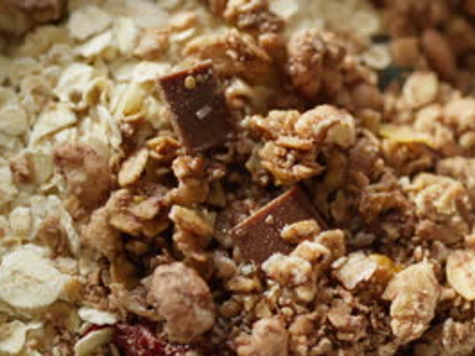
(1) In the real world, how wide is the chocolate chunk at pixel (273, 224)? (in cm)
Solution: 0.7cm
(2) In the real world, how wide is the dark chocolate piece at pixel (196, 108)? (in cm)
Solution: 0.8cm
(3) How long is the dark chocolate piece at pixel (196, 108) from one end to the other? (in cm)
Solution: 1.2cm
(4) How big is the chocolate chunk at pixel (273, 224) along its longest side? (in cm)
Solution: 1.2cm
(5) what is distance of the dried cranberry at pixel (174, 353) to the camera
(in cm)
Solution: 19.7cm
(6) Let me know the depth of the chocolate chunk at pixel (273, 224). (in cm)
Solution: 20.1cm
